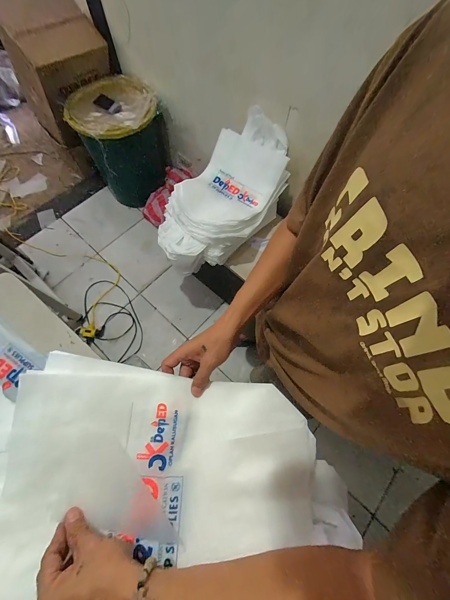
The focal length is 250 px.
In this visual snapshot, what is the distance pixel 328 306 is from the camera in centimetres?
31.3

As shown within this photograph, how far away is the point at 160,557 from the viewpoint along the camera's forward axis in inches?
12.92

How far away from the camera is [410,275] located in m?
0.211

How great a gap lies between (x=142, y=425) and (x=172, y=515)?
0.124 meters

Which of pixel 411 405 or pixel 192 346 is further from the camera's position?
pixel 192 346

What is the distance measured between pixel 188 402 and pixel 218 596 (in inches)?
7.97

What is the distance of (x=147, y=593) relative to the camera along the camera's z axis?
24.7 centimetres

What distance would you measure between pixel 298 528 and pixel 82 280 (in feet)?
4.897

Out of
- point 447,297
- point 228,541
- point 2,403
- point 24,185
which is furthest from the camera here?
point 24,185

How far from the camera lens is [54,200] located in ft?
5.958

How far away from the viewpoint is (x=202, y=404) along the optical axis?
393 millimetres

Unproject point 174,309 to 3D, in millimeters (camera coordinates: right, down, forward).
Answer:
(-289, 52, 1422)

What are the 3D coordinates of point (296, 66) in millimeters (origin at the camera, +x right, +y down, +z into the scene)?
(252, -824, 884)

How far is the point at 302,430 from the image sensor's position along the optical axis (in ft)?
1.240

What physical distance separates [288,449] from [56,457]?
1.085 ft

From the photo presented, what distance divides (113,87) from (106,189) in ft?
1.946

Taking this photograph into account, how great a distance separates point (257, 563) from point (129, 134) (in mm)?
1515

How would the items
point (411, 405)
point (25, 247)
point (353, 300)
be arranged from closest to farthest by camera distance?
point (411, 405)
point (353, 300)
point (25, 247)

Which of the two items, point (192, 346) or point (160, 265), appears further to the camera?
point (160, 265)

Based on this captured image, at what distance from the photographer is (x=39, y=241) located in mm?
1485

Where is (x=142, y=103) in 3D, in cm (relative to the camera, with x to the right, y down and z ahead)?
(-40.3, -95.5, 121.8)

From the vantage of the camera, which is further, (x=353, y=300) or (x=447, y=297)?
(x=353, y=300)

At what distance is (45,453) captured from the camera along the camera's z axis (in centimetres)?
35.0
